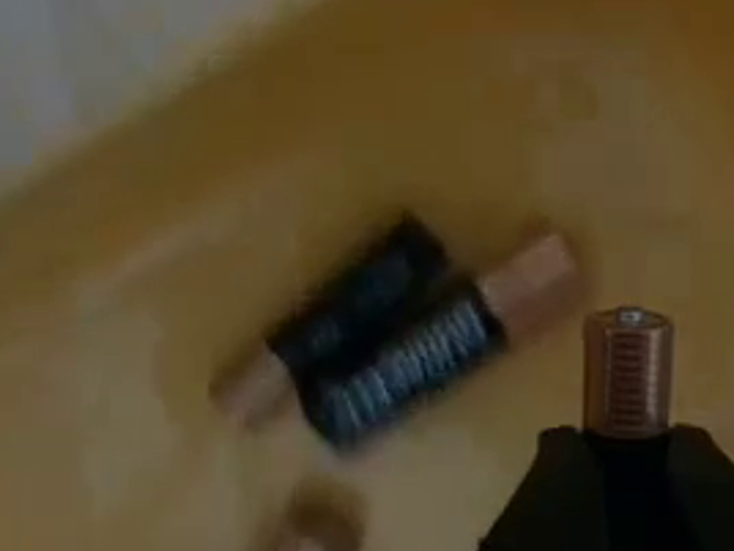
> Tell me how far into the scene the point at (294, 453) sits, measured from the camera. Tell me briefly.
Depth: 15.6 centimeters.
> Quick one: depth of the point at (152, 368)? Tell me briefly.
Looks like 15.6 centimeters.
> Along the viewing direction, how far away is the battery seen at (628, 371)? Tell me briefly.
Depth: 9.8 centimeters.
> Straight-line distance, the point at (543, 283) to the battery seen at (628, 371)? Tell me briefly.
~4.2 centimeters
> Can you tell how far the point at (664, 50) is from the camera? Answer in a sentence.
It's 14.2 centimeters away.
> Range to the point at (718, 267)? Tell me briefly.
About 14.6 centimeters.
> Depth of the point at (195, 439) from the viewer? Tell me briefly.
Close to 15.7 centimeters.
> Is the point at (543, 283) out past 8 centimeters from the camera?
Yep
